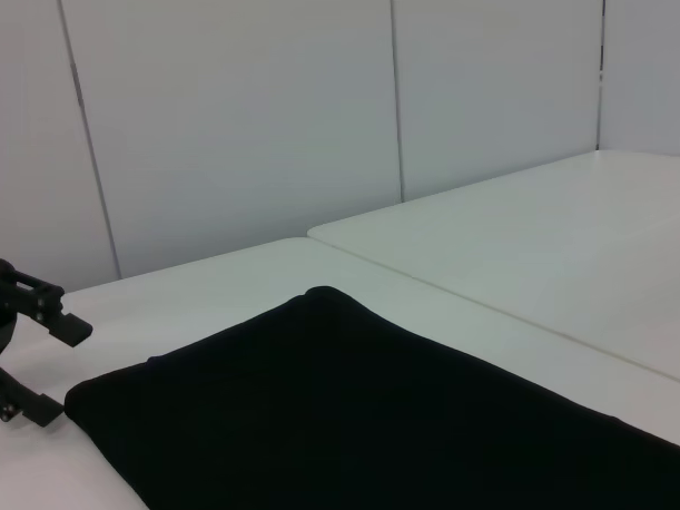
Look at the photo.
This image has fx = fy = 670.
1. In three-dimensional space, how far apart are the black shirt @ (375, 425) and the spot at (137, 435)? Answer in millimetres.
150mm
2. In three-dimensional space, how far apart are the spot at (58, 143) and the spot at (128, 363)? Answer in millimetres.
304mm
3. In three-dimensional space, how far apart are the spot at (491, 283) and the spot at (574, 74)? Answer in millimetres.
580mm
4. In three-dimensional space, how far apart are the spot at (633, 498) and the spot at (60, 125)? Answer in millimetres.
636mm
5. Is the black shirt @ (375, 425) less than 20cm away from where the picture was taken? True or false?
false
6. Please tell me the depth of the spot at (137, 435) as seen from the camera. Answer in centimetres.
42.8cm
